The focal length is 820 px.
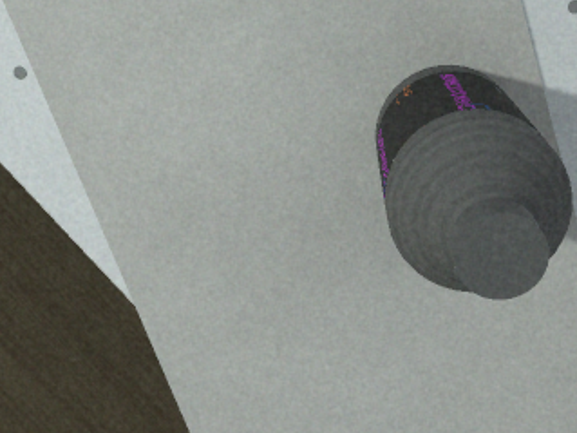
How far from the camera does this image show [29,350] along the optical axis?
2.944ft

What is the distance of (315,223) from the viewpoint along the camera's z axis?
408 mm

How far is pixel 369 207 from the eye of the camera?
0.403 meters

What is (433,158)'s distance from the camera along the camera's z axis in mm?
283

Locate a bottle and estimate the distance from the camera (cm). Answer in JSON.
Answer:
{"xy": [469, 183], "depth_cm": 27.2}

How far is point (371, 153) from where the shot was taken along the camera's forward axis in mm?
392

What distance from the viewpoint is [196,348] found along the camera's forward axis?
0.437 m

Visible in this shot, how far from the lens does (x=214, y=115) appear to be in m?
0.390
